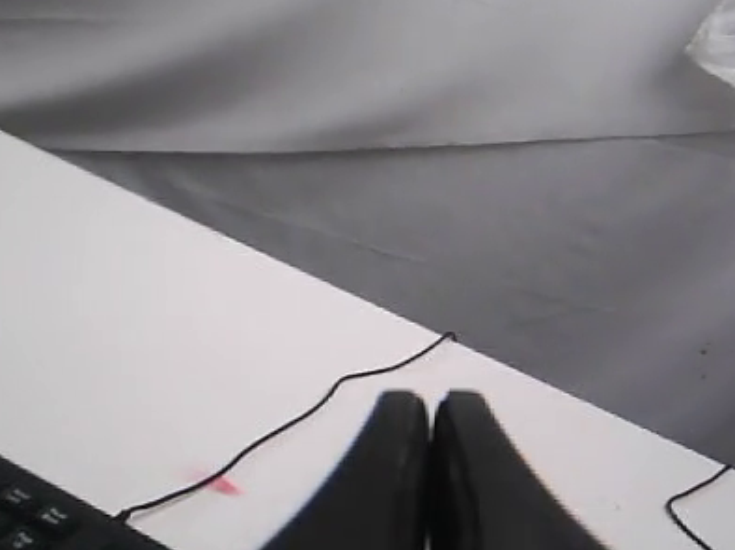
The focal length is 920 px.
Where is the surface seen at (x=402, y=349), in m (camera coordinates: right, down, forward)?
(0.027, 0.057, 0.706)

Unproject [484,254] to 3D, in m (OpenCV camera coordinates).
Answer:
(0.164, -0.029, 1.284)

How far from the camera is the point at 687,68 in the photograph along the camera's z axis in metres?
1.112

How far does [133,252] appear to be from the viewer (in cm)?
72.3

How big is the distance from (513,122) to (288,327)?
0.629m

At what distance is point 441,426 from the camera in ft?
0.341

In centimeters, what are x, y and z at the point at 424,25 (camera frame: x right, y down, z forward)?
(7.5, -33.1, 120.7)

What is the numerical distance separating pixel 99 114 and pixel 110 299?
32.23 inches

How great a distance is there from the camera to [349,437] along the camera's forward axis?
575mm

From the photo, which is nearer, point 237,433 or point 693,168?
point 237,433

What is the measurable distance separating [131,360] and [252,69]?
797mm

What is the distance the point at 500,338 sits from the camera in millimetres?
1316

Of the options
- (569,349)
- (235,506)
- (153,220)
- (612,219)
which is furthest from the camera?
(569,349)

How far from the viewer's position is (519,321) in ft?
4.256

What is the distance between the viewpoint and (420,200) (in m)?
1.291

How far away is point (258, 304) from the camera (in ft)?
2.319

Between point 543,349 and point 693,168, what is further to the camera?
point 543,349

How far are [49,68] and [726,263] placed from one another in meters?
0.998

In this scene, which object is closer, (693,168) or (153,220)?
(153,220)

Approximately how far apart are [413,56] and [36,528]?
3.081 feet

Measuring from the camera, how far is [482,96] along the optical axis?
3.974 ft

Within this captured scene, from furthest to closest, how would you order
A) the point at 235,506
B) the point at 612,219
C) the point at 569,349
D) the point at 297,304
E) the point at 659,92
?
the point at 569,349 > the point at 612,219 > the point at 659,92 > the point at 297,304 > the point at 235,506

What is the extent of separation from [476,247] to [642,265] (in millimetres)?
228
